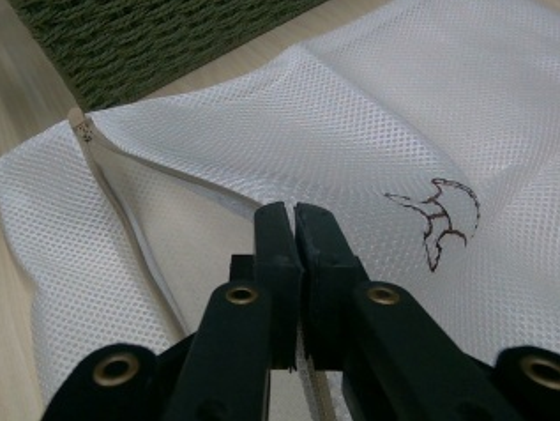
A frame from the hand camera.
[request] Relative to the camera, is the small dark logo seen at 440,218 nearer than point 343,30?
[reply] yes
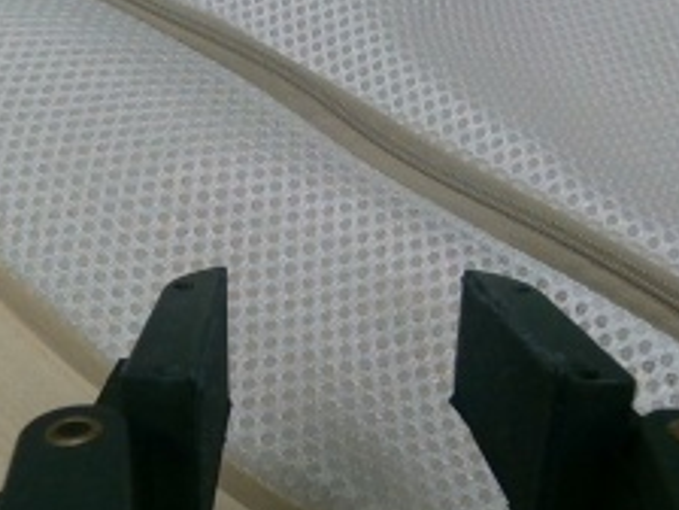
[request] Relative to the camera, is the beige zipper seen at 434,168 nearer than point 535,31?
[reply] yes
